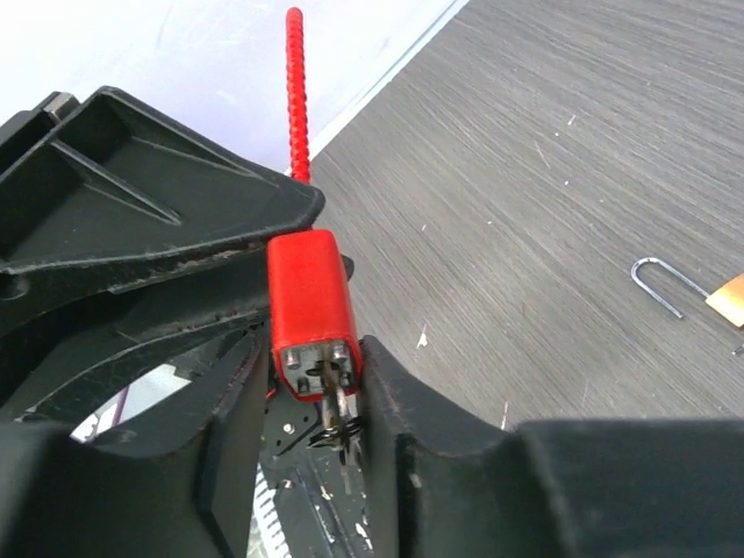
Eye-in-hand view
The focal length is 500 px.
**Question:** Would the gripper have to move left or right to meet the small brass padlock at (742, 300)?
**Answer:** To grasp the small brass padlock at (742, 300), the jaws have to slide right.

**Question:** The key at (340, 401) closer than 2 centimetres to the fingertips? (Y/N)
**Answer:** N

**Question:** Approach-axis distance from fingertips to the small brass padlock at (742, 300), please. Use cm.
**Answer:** Along the gripper's pointing direction, the small brass padlock at (742, 300) lies ahead of the fingertips by 11.6 centimetres.

